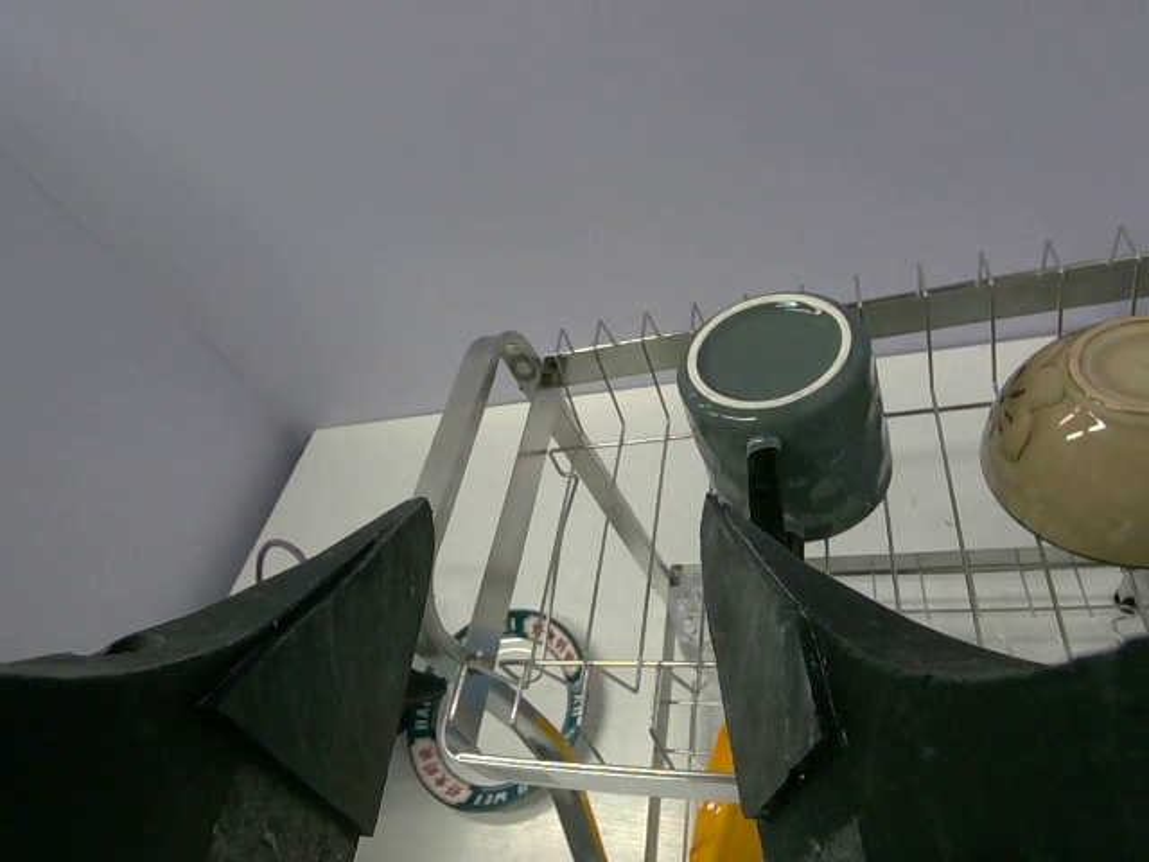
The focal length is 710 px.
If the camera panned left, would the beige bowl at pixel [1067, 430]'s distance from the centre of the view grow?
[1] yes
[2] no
[1] yes
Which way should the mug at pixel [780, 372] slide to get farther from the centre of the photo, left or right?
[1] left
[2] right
[2] right
